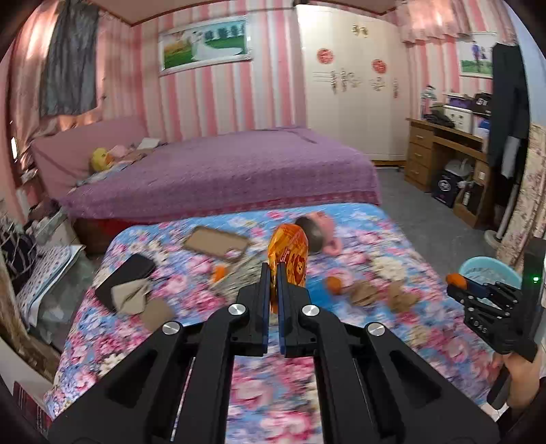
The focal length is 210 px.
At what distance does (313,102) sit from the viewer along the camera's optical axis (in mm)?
2104

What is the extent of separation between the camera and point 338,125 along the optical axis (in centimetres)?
225.5

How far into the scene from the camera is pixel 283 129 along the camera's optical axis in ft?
7.83

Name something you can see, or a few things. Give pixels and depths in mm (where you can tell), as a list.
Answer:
- black phone [125,275]: 343 mm
- purple bed [218,171]: 1042 mm
- basket [491,272]
- wooden desk [447,154]: 1536 mm
- floral table [266,393]: 185 mm
- brown tray [217,243]: 443 mm

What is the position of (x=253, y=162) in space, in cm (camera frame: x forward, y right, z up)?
(108.2, -10.3, 28.9)

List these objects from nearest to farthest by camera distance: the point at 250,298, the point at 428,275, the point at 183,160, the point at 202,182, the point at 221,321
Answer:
the point at 221,321 < the point at 250,298 < the point at 428,275 < the point at 202,182 < the point at 183,160

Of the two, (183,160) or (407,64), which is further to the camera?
(407,64)

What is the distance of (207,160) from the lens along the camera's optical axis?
1.21m

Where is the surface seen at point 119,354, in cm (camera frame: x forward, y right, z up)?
(20.6, -23.4, -20.9)

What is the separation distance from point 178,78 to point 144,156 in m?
1.35

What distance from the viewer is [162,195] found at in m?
1.00

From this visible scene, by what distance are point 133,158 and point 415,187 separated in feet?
9.63

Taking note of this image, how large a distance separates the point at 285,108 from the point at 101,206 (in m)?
2.54

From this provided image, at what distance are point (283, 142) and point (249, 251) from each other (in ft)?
4.13

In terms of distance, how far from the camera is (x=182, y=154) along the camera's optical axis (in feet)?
5.04

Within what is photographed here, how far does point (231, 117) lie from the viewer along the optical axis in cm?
263.7

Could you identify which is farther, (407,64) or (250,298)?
(407,64)

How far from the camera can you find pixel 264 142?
161.2 centimetres
